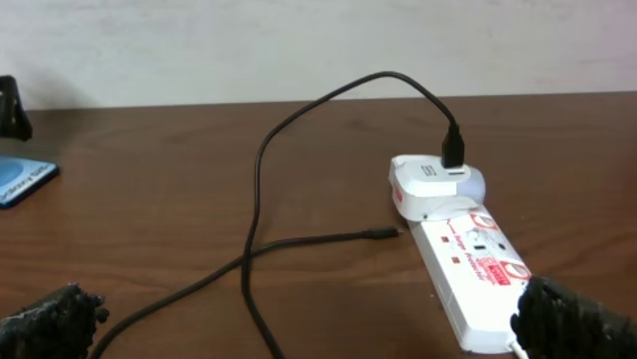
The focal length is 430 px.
The point at x=478, y=0 appears at a camera distance of 55.4 centimeters.
Looking through the camera, the point at x=365, y=355 is about 26.9 centimeters away.
The depth of the point at x=561, y=269 is 33.0 centimeters.
In this image, the depth of the point at x=606, y=273 is roughly 32.7 centimeters.
Along the camera's viewing axis, the point at x=566, y=103 is 59.5 centimeters out.
The point at x=470, y=228 lies at roughly 34.0 centimeters from the camera.
Looking through the camera, the point at x=161, y=139 is about 51.0 centimeters away.
Going straight from the point at x=566, y=103 to the point at x=606, y=273 covers 34.3 centimeters.
